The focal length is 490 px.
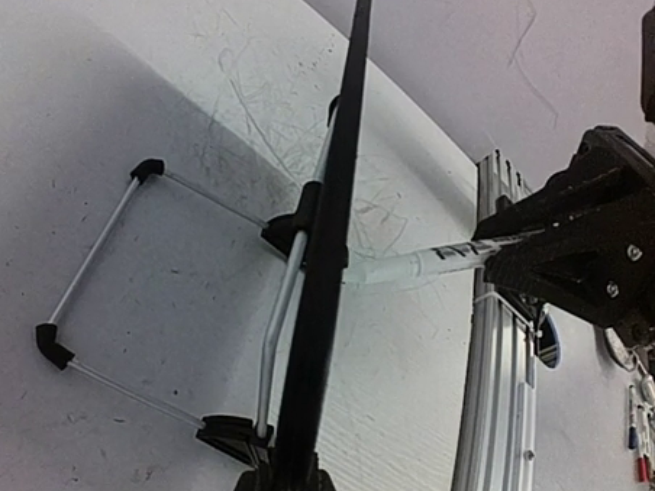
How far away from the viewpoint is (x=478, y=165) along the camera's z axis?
2.412ft

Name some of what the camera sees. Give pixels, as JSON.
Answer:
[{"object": "wire stand", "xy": [99, 274]}]

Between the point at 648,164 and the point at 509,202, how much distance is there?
486 millimetres

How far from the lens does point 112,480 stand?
213 millimetres

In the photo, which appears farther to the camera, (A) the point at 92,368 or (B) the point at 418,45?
(B) the point at 418,45

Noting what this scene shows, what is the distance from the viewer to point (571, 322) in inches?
26.71

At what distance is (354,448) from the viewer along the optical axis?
1.067ft

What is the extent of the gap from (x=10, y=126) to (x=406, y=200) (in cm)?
39.3

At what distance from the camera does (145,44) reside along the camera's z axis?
0.377 meters

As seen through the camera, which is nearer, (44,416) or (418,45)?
(44,416)

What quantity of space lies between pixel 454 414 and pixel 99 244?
324 mm

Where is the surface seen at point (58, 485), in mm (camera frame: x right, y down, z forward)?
(-127, 118, 194)

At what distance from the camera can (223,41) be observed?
0.455 meters

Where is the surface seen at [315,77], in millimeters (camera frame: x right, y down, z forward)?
(-12, -188, 530)

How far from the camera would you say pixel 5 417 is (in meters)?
0.191

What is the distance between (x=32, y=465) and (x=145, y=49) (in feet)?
1.083

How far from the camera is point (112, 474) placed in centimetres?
21.5

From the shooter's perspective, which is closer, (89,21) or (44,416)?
(44,416)
